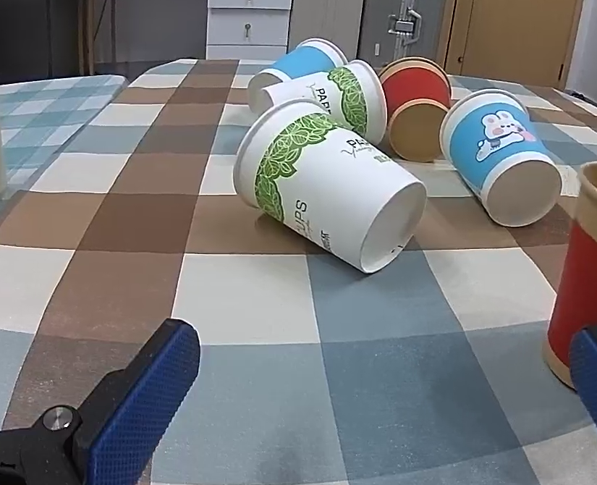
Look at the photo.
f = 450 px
Which is closer to where the photo was taken from, the point at [271, 376] or the blue rabbit cup seen at [501, 164]?
Comparing how far the point at [271, 376] and the blue rabbit cup seen at [501, 164] are from the camera, the nearer is the point at [271, 376].
What's the range from the camera to the green leaf cup seen at [331, 190]?
The green leaf cup seen at [331, 190] appears at a camera distance of 0.23 m.
Which is closest to the camera between the point at [323, 201] and the point at [401, 398]?
The nearer to the camera, of the point at [323, 201] and the point at [401, 398], is the point at [401, 398].
